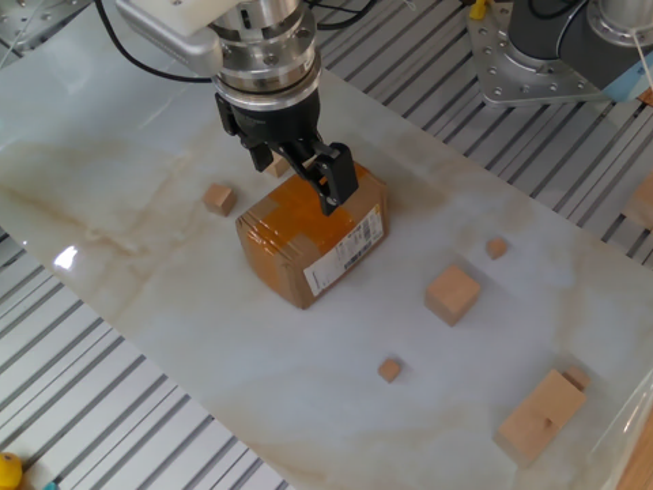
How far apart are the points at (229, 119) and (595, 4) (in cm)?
52.9
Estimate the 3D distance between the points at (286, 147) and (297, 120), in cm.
4.6
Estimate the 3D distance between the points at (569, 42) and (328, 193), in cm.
50.1
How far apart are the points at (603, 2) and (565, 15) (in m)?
0.091
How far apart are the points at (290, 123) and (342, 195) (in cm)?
8.7
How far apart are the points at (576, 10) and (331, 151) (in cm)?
52.4
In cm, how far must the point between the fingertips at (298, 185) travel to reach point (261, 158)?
4.7
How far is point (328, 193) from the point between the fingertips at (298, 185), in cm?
7.1
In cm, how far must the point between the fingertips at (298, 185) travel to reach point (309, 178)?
7.7
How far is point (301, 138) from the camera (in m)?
0.542
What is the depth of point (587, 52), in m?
0.887
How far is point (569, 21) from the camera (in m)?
0.896
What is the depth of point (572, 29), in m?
0.896
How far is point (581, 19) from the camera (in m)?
0.886
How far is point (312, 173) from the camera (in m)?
0.577
